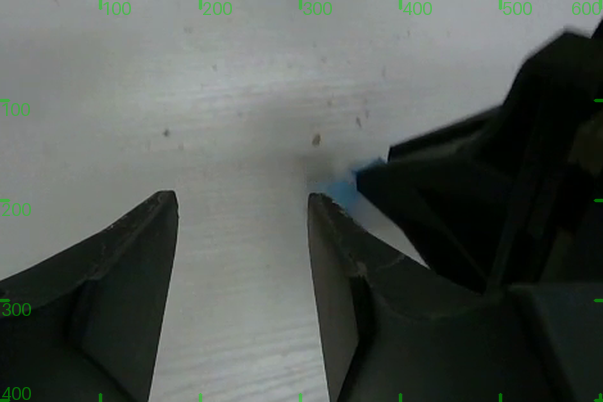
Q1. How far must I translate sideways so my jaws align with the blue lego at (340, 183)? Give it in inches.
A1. 1.5 to the right

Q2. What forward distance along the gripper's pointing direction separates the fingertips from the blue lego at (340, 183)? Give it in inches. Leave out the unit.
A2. 2.0

